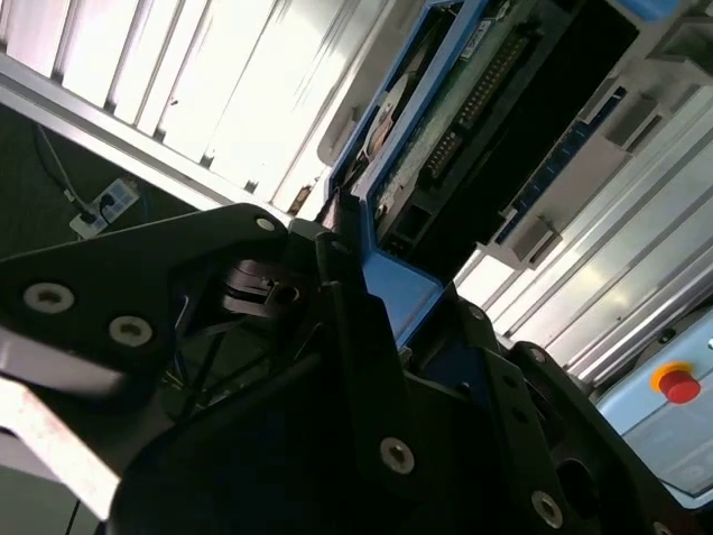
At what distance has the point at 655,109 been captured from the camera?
0.30 metres

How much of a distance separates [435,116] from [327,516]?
0.11 m

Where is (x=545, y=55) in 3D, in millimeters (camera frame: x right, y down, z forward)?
(45, -50, 104)

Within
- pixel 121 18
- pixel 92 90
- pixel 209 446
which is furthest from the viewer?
pixel 92 90

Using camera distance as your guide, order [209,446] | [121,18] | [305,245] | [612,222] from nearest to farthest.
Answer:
[209,446]
[305,245]
[121,18]
[612,222]

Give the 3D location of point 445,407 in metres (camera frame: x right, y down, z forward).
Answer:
(0.018, 0.029, 0.091)

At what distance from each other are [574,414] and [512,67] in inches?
3.36

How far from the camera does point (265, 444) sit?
66 mm

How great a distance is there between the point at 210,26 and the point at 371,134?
173 millimetres

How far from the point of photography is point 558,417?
0.11 metres

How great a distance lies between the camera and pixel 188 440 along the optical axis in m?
0.06

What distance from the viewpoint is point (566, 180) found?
13.74 inches

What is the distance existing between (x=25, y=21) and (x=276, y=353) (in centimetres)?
35.2

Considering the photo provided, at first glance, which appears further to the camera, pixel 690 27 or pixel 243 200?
pixel 243 200

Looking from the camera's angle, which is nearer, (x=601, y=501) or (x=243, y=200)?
(x=601, y=501)

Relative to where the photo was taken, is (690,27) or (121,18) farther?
(121,18)

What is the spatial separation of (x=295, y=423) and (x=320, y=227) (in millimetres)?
70

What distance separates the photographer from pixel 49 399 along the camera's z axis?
0.06 metres

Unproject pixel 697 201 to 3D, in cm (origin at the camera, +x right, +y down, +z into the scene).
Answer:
(28.4, -5.5, 36.5)

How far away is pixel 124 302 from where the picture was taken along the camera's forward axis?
0.07m

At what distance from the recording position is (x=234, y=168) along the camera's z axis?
36.0 centimetres

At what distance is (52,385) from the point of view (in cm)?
6.4

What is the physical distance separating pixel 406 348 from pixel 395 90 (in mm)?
135
